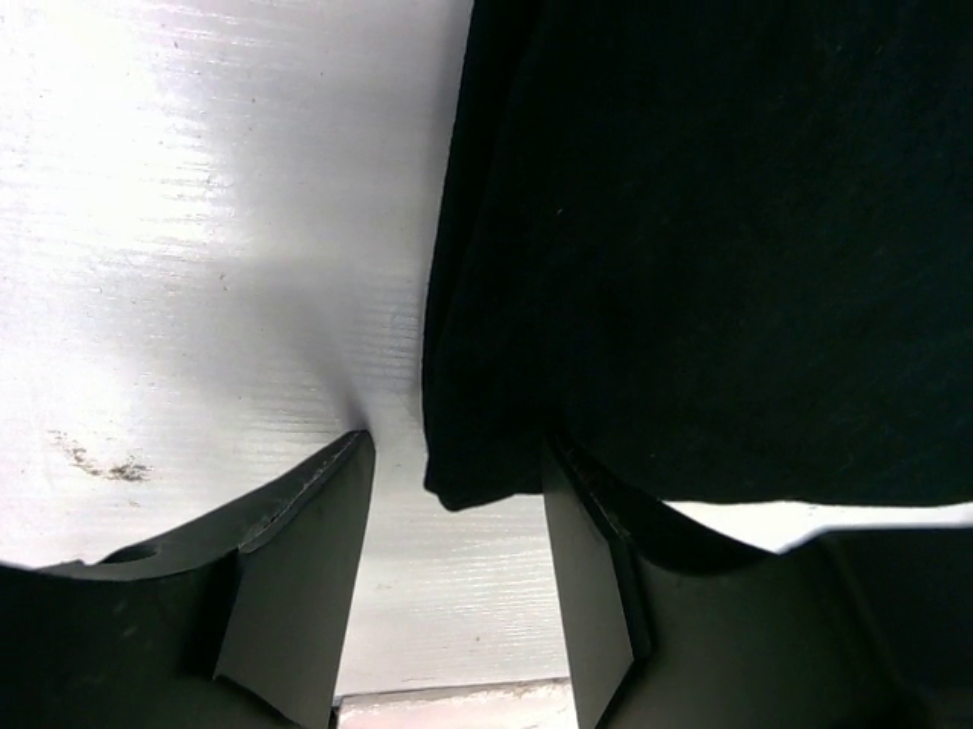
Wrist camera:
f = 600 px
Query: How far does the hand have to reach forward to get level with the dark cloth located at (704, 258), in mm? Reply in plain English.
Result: Moving straight along its axis, the tool tip reaches the level of the dark cloth located at (704, 258) after 16 mm.
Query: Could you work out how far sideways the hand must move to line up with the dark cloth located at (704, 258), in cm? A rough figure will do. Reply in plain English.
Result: I need to move sideways to line up with the dark cloth located at (704, 258), and the move is 5 cm right.
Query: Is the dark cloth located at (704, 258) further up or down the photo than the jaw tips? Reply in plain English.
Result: The dark cloth located at (704, 258) is further up in the photo.
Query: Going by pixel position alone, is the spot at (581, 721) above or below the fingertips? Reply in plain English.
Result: The spot at (581, 721) appears below the fingertips in the shot.
